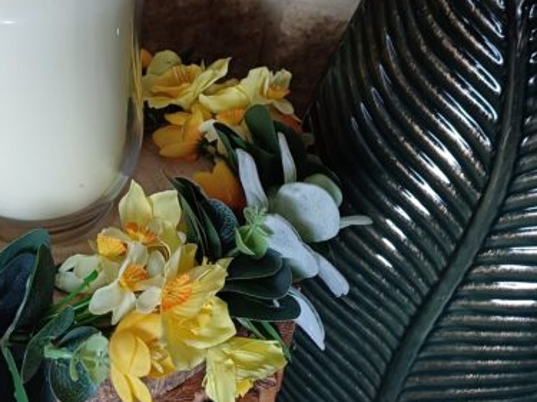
the white jonquil flower at 301,225 overall length - 10.9 cm.
the white jonquil flower at 301,225 depth - 57.4 cm.
